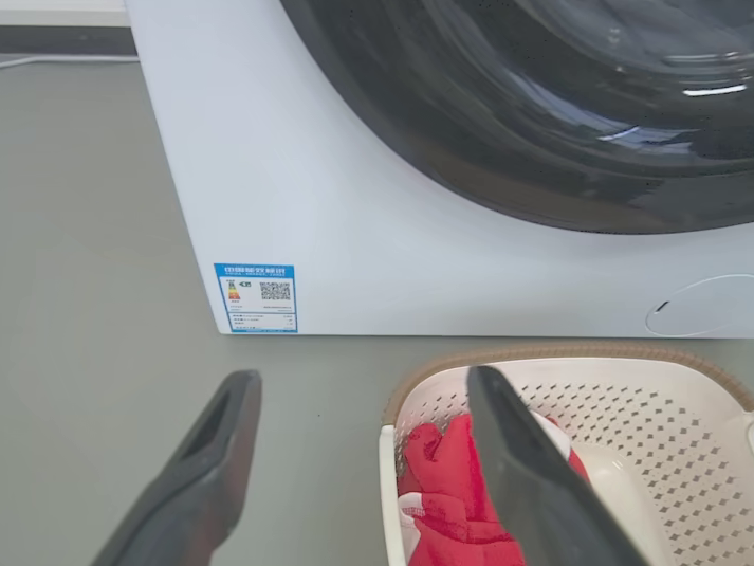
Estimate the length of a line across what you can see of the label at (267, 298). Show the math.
Real size ≈ 6.5 cm
Opposite edges: (223, 298), (295, 298)
Size in pixels = 295 − 223 = 72 px
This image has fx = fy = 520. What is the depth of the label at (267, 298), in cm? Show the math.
Depth = focal length × real size / size in pixels = 520 × 6.5 / 72 = 46.9 cm
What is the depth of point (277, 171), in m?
0.349
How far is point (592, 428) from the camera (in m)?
0.458
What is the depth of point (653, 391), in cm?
42.0
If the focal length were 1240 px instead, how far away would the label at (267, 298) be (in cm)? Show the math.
Depth = focal length × real size / size in pixels = 1240 × 6.5 / 72 = 111.9 cm
